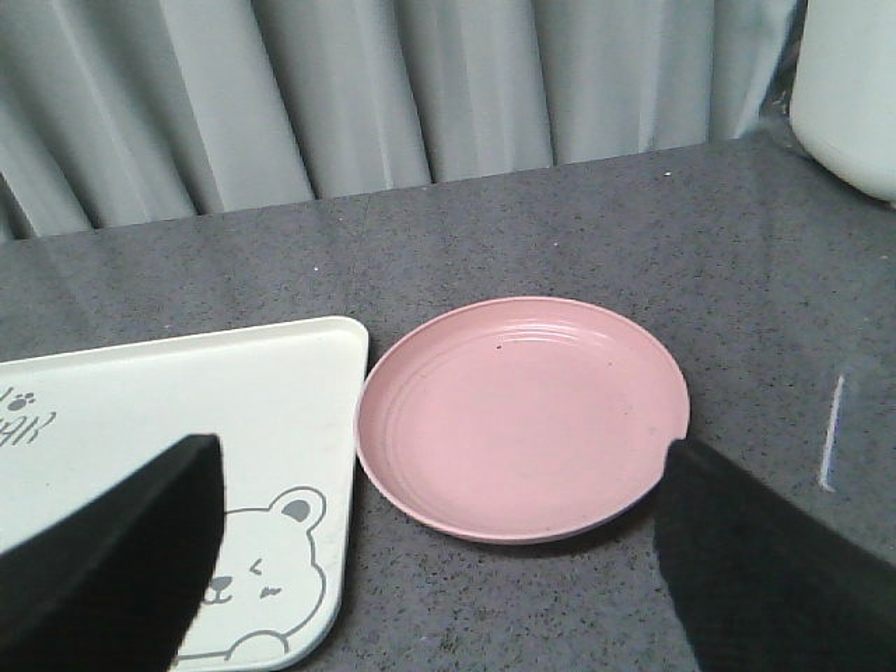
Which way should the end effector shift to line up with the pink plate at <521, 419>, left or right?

right

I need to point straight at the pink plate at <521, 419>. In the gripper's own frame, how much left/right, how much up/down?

4.9 centimeters right, 14.7 centimeters down

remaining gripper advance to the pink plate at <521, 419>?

28.0 centimeters

